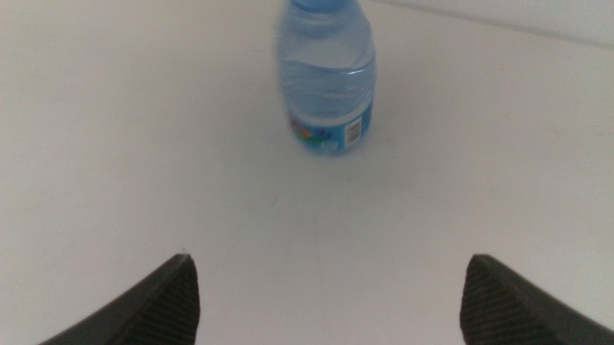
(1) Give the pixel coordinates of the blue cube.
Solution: not found
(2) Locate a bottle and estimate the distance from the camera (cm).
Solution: (328, 81), 27cm
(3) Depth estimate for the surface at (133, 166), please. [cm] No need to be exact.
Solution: 37
